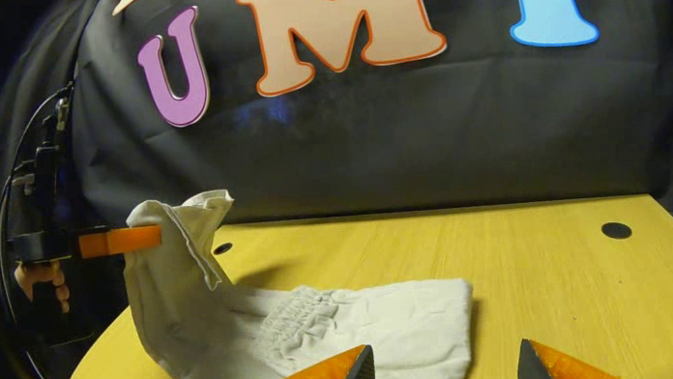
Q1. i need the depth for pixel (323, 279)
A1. 51.1 centimetres

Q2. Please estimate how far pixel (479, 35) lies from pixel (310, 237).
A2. 57.4 centimetres

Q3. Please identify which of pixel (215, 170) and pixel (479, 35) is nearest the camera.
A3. pixel (479, 35)

